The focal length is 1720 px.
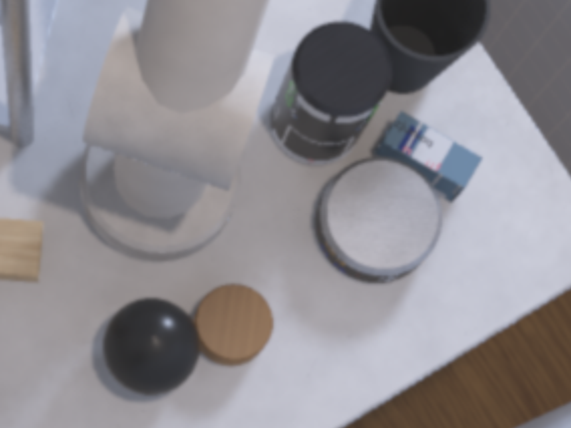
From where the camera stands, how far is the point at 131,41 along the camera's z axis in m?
1.00

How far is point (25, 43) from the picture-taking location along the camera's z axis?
1.02 meters

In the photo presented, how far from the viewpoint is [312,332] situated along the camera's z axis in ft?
3.99

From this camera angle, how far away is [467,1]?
47.37 inches

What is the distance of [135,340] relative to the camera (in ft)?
3.71

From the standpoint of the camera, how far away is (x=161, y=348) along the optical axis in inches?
44.54
